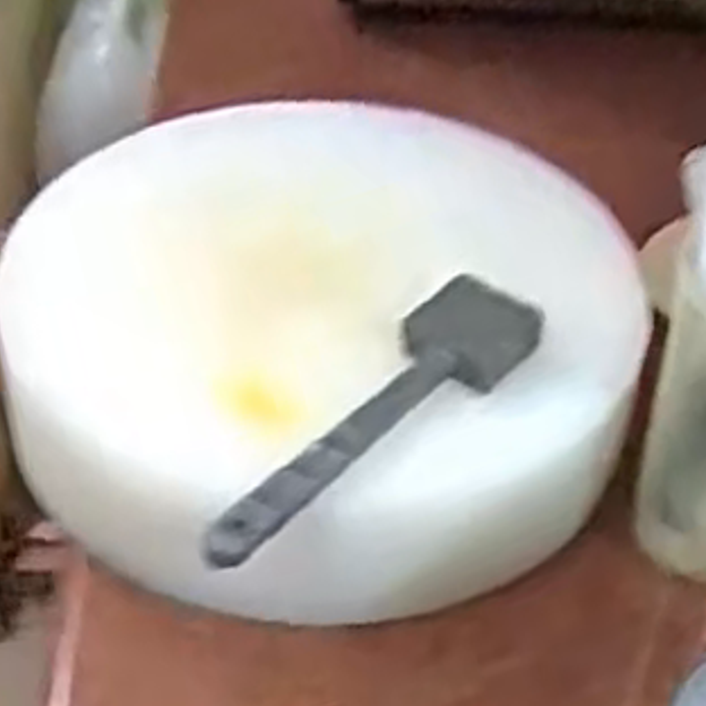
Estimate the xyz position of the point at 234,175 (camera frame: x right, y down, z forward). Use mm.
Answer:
(-75, -113, 955)

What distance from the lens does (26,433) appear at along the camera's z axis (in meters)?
1.014

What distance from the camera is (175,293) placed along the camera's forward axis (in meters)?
0.960

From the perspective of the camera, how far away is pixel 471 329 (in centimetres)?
83.3

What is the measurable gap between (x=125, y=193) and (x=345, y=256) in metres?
0.152

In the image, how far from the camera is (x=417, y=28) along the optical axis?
1278mm

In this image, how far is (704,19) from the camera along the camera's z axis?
1315mm

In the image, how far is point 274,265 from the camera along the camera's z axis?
3.090ft

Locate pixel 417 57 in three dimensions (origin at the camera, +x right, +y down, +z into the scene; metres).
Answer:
(0.058, -0.258, 1.293)

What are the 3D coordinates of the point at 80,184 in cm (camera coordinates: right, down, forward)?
(-17.4, -10.8, 97.1)

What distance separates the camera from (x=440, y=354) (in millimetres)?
825

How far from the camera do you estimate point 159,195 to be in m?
0.955

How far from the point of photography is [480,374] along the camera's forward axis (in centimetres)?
83.1
